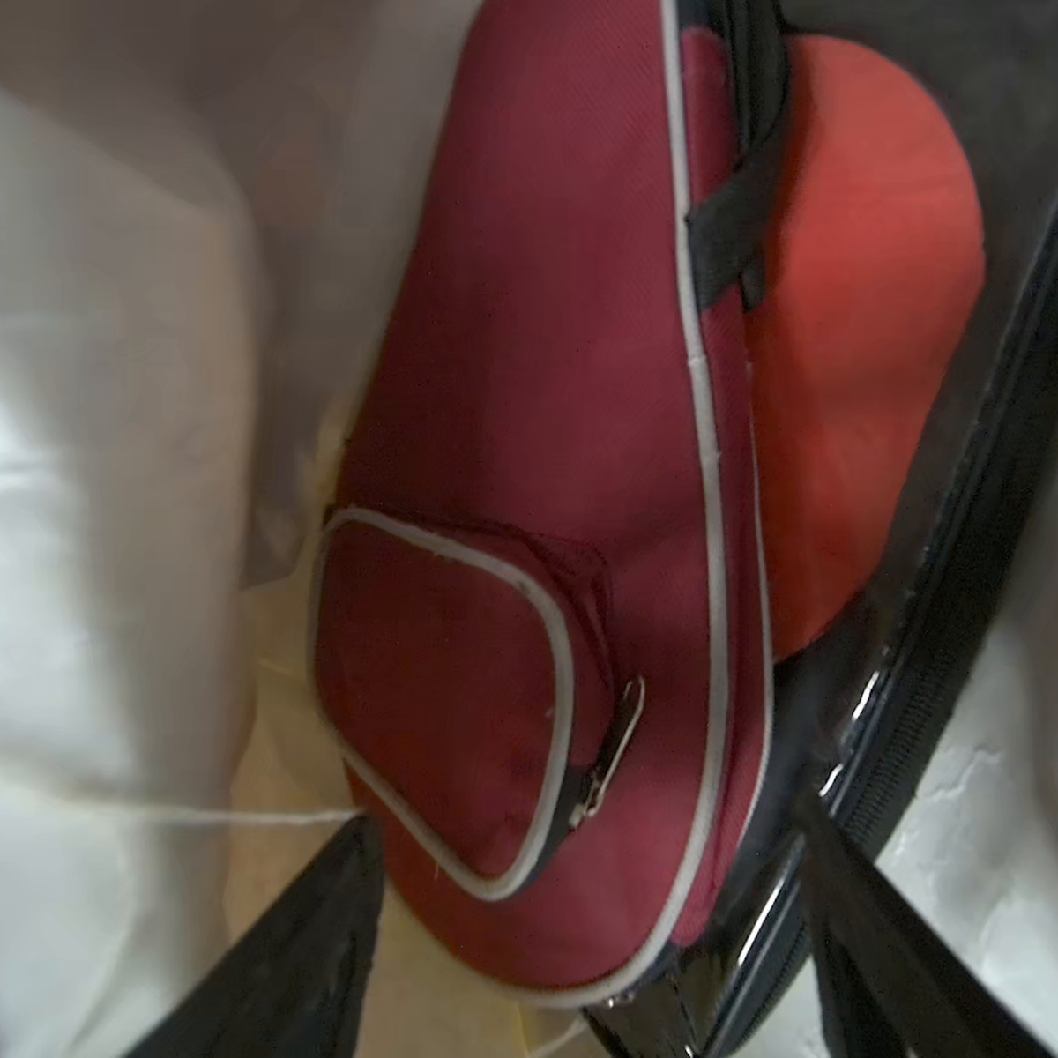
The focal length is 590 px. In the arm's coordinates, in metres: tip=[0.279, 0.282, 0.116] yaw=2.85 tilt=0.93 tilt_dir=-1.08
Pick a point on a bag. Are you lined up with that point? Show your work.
Bag: at (545, 651)
Going straight down, the gripper lands at: (607, 859)
Gap right in the image: about -0.047 m
Gap up in the image: about 0.028 m
Image right, in the arm's axes = (cos(yaw), sin(yaw)) = (cos(2.85), sin(2.85)) = (-0.958, 0.287)
Image up, in the arm's axes = (-sin(yaw), cos(yaw)) = (-0.287, -0.958)
Move = gap right * image right + gap up * image up = -0.047 * (-0.958, 0.287) + 0.028 * (-0.287, -0.958) = (0.037, -0.040) m
Target = tip + move = (0.279, 0.282) + (0.037, -0.040) = (0.316, 0.242) m
Distance to move = sqrt(0.037^2 + (-0.040)^2) = 0.054 m
Lined up (within 0.02 m)? 0.054 >= 0.02, so no
